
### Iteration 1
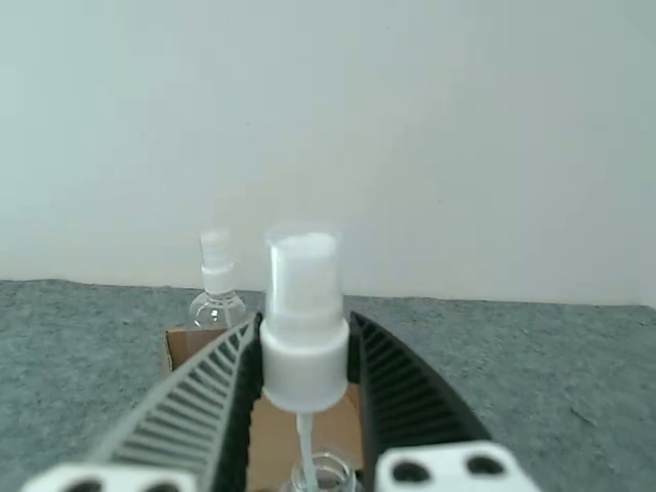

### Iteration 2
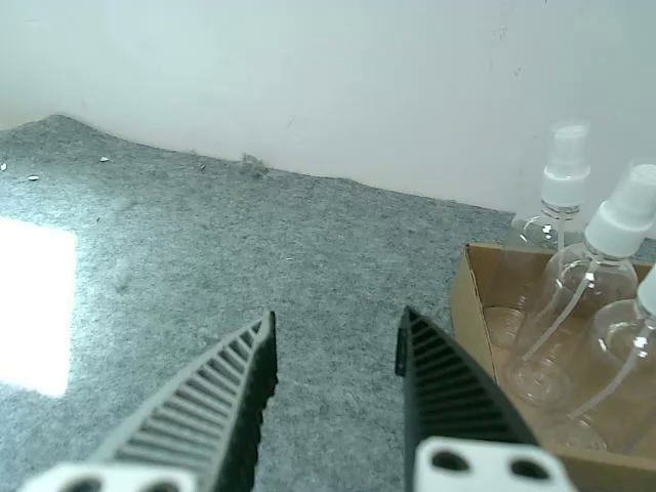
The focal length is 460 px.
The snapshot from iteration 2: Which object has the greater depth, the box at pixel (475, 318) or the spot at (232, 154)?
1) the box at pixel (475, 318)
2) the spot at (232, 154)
2) the spot at (232, 154)

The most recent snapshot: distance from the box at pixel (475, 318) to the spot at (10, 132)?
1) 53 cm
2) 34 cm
1) 53 cm

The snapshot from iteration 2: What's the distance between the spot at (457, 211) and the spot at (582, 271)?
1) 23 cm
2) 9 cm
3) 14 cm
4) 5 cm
1) 23 cm

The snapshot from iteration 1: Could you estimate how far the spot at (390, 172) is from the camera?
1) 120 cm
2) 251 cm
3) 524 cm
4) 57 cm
4) 57 cm

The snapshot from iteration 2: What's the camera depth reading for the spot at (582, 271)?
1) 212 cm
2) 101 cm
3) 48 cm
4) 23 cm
4) 23 cm

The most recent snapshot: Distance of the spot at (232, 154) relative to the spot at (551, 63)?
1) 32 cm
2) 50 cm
1) 32 cm

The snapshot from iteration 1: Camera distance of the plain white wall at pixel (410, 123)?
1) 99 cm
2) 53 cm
2) 53 cm

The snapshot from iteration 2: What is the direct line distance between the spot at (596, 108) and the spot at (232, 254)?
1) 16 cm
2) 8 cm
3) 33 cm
3) 33 cm

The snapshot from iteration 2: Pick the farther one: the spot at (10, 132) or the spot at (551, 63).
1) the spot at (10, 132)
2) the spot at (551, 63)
1) the spot at (10, 132)

